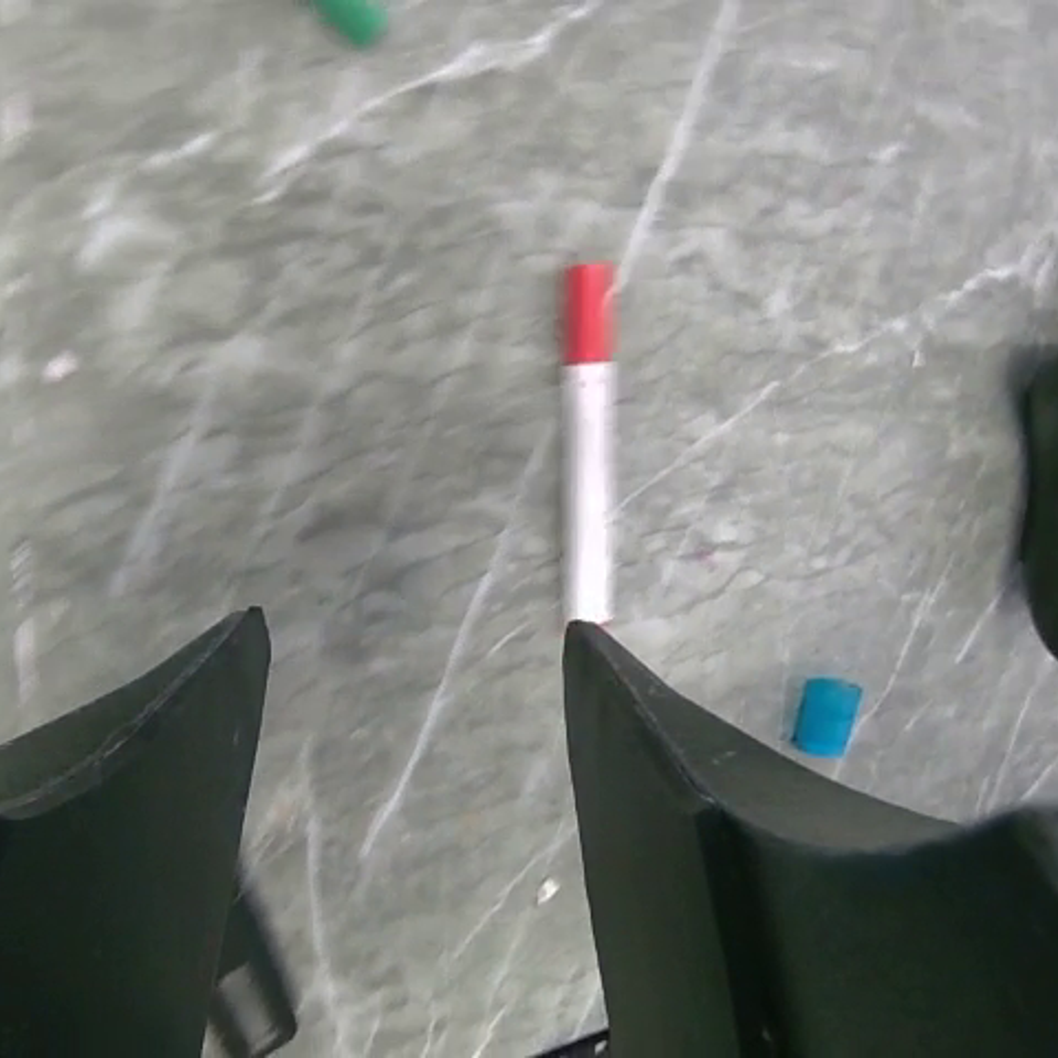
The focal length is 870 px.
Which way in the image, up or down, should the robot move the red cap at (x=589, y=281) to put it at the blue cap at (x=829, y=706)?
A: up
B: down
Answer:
B
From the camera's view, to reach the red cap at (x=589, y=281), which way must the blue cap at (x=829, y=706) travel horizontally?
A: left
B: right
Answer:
A
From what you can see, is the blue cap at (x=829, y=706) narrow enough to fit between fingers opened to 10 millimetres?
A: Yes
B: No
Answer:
B
